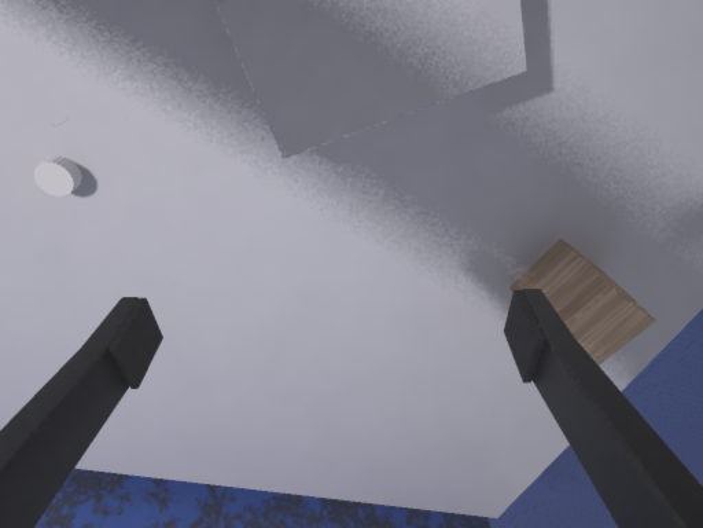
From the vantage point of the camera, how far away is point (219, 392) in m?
0.402

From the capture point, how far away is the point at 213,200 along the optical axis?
30.0 cm

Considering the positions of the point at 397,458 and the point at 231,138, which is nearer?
the point at 231,138

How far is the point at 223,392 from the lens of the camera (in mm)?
402

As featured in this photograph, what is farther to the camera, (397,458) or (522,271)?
(397,458)

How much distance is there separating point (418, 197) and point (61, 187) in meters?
0.239

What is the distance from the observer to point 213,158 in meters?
0.284

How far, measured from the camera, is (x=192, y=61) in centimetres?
25.2

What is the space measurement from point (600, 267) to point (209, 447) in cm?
41.5

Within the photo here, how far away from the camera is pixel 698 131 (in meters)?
0.304

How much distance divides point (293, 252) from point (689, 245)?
13.05 inches

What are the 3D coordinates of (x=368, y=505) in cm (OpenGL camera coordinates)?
(2.3, -31.8, -56.2)

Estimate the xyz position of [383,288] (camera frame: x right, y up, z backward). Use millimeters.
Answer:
(27, -20, -354)

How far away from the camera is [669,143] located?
30.7 centimetres

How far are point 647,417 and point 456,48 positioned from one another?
235.2 cm

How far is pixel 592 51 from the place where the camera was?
0.269 m

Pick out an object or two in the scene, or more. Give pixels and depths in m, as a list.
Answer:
- block [586,300]: 0.296 m
- cap [58,176]: 0.270 m
